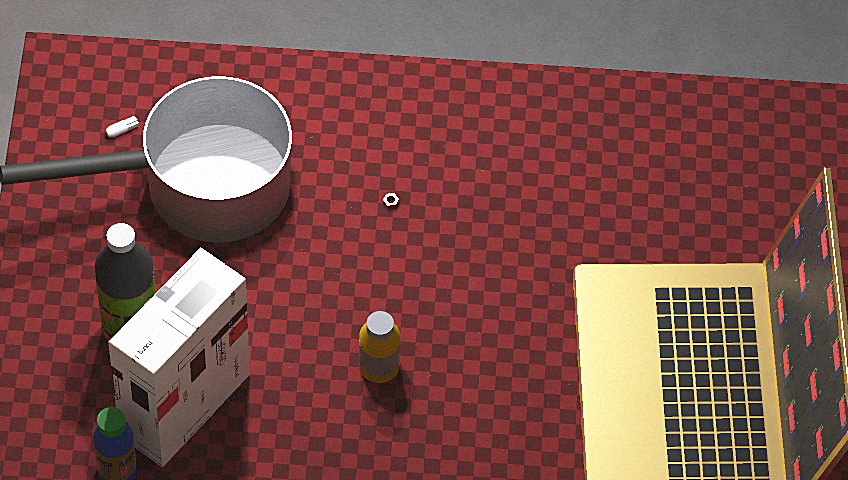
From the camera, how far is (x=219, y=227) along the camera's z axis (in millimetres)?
3597

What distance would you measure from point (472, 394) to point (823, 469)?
0.42m

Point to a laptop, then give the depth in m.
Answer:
(718, 361), 3.542 m

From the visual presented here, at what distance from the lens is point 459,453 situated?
137.23 inches

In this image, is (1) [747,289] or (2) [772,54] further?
(2) [772,54]

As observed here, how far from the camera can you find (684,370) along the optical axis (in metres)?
3.54

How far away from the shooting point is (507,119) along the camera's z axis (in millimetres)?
3727

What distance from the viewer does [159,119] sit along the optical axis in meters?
3.63

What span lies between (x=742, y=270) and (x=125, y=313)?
2.335 ft

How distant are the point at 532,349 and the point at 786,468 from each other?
1.052ft

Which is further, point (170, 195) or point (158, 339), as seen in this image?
point (170, 195)

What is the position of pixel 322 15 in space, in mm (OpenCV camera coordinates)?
(-159, -353, 4932)

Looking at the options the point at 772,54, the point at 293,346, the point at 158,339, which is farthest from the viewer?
the point at 772,54

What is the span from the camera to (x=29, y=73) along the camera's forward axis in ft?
12.29

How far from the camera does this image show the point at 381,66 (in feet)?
12.35

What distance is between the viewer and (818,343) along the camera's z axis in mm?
3404

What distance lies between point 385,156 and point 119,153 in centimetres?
32.6

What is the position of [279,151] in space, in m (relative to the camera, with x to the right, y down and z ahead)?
(-0.170, -0.104, 3.685)
